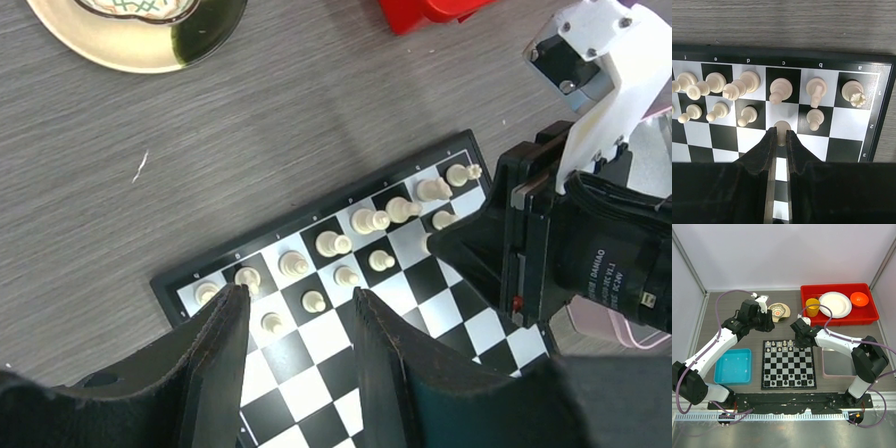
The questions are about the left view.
Measured from the fingertips, the dish at x=81, y=25 is 0.265m away.
